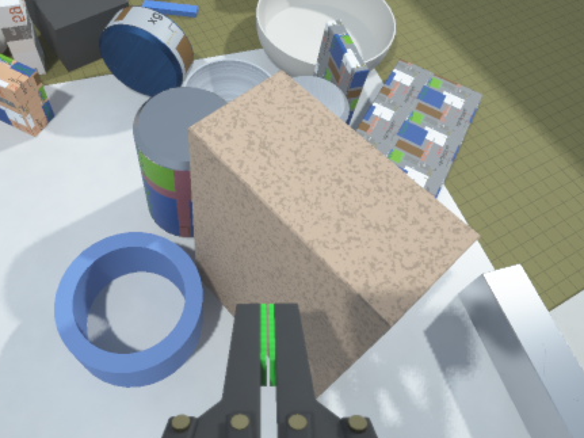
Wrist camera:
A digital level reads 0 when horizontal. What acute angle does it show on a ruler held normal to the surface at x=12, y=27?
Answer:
0°
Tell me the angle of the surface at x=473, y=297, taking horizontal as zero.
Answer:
90°
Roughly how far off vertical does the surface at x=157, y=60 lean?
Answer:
0°
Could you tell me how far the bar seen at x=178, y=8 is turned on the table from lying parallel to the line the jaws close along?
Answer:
5°
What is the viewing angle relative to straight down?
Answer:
30°
